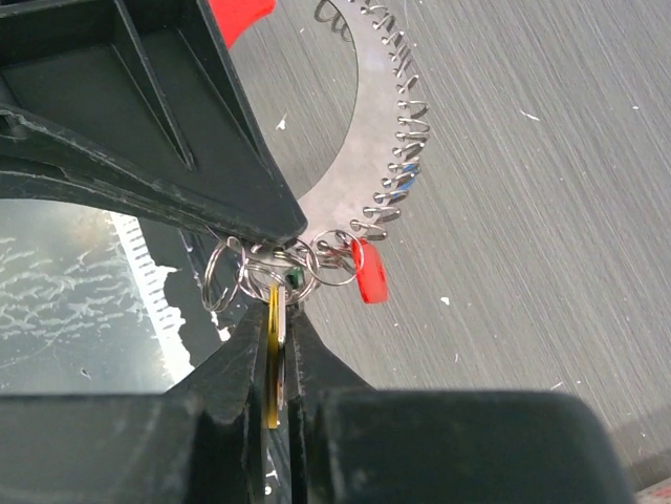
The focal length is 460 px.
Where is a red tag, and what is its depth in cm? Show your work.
Pixel: (368, 261)
Edges: (363, 239), (376, 303)
Size in the image = √((376 − 363)² + (303 − 239)²) = 65 px
Real size ≈ 2.1 cm
Distance = focal length × real size / size in the image = 460 × 2.1 / 65 = 14.9 cm
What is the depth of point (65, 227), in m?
0.539
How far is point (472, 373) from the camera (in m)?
0.509
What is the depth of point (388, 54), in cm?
18.4
